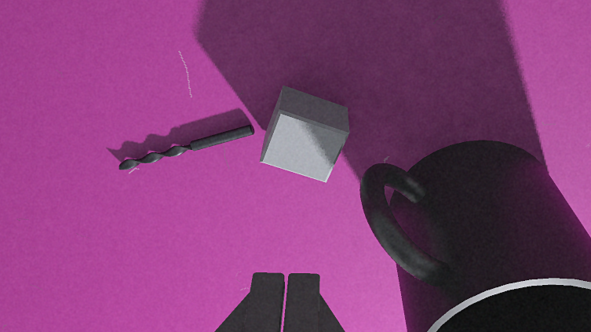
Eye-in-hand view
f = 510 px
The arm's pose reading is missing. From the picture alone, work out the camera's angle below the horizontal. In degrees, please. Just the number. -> 56
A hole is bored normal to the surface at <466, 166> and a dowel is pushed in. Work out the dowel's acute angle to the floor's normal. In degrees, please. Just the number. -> 90
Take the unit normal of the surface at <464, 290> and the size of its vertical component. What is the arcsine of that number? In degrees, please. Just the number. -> 0
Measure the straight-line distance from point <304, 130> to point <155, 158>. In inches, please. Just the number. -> 3.2
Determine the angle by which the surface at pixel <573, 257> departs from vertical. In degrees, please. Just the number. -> 0
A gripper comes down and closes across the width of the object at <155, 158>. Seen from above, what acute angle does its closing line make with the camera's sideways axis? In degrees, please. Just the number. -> 66
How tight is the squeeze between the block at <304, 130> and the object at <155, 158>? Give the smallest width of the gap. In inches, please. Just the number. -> 0.2
